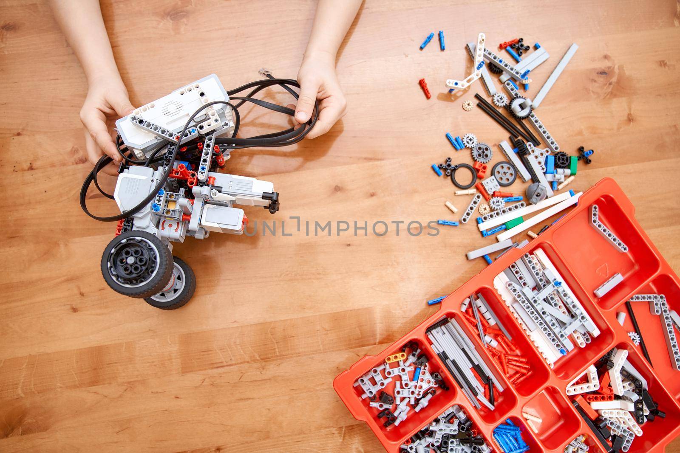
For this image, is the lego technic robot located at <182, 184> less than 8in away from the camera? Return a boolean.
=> False
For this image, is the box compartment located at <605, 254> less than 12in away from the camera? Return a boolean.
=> False
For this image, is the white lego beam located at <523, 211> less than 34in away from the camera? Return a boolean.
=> True
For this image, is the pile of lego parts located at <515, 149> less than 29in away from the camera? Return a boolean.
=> True
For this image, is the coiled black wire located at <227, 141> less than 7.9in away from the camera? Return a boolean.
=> False
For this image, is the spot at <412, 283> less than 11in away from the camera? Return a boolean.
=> False
